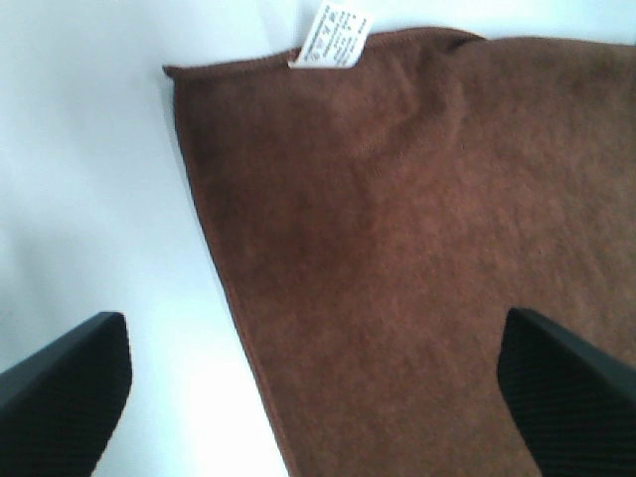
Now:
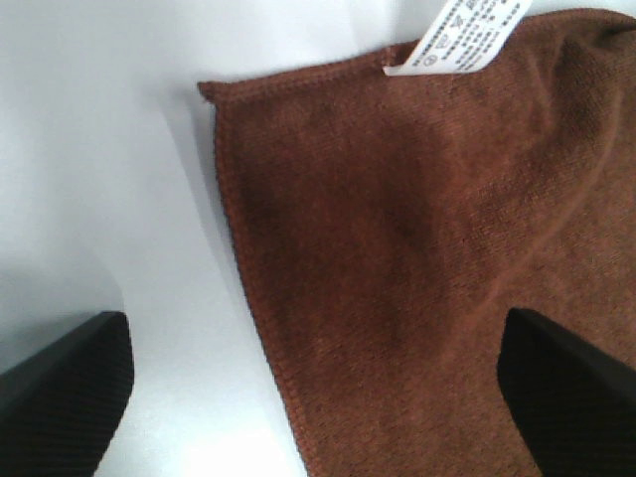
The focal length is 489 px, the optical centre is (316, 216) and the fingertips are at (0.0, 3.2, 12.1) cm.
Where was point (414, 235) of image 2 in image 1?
[316, 178]
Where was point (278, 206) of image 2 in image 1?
[217, 151]
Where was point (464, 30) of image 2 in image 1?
[332, 36]
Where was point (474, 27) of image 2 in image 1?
[338, 34]
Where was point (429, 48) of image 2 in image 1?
[312, 48]
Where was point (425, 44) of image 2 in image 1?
[308, 45]
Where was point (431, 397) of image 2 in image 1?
[334, 299]
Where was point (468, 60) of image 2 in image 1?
[341, 57]
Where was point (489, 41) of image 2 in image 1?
[352, 44]
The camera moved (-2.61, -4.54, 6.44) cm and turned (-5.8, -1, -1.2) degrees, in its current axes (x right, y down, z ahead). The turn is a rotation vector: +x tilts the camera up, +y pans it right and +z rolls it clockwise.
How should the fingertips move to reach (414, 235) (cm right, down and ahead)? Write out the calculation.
Same point in image 1: (316, 178)
Lens distortion: small
With the camera's turn undone = (316, 178) rotated by (5.8, 1, 1.2) degrees = (326, 128)
Disparity in y = 128 − 235 = -107 px
Pixels from centre = 128 − 216 = -88 px
Depth = (focal length × move down − pixels from centre × move ahead) ÷ disparity = (489 × (-4.54) − (-88) × 6.44) ÷ (-107) = (-2220.06 − (-566.72)) ÷ (-107) = -1653.34 ÷ (-107) = 15.5 cm
Right of the camera = (x − centre x) × depth ÷ focal length = (414 − 316) × 15.5 ÷ 489 = 3.1 cm
Down from the camera = (y − centre y) × depth ÷ focal length = (235 − 216) × 15.5 ÷ 489 = 0.6 cm
Offset = (right, down, depth) − fingertips = (3.1, 0.6, 15.5) − (0.0, 3.2, 12.1) = (3.1, -2.6, 3.4) cm
If I closed now, would that point be between the fingertips? no
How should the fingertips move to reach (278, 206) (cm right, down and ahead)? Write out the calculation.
Same point in image 1: (217, 151)
Lens distortion: small
With the camera's turn undone = (217, 151) rotated by (5.8, 1, 1.2) degrees = (226, 98)
Disparity in y = 98 − 206 = -108 px
Pixels from centre = 98 − 216 = -118 px
Depth = (focal length × move down − pixels from centre × move ahead) ÷ disparity = (489 × (-4.54) − (-118) × 6.44) ÷ (-108) = (-2220.06 − (-759.92)) ÷ (-108) = -1460.14 ÷ (-108) = 13.5 cm
Right of the camera = (x − centre x) × depth ÷ focal length = (278 − 316) × 13.5 ÷ 489 = -1.0 cm
Down from the camera = (y − centre y) × depth ÷ focal length = (206 − 216) × 13.5 ÷ 489 = -0.3 cm
Offset = (right, down, depth) − fingertips = (-1.0, -0.3, 13.5) − (0.0, 3.2, 12.1) = (-1.0, -3.5, 1.4) cm
If I closed now, would that point be between the fingertips? no
